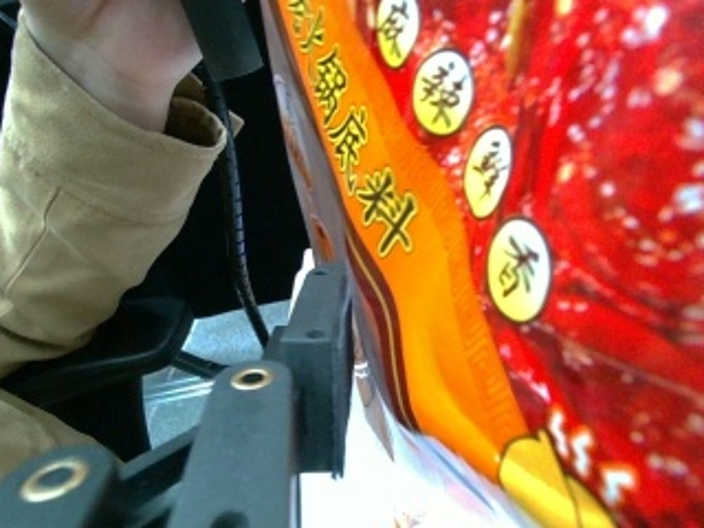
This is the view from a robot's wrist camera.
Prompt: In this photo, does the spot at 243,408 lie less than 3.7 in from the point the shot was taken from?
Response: Yes.

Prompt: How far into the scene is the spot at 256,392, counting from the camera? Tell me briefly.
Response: The spot at 256,392 sits about 2.7 in away.

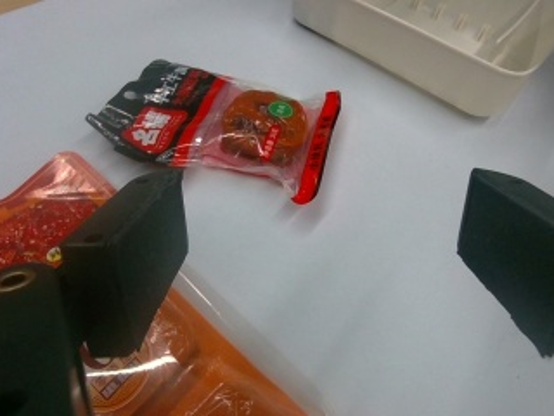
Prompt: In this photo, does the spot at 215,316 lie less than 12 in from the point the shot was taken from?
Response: Yes.

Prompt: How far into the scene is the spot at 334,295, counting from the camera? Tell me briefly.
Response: The spot at 334,295 sits about 8.3 in away.

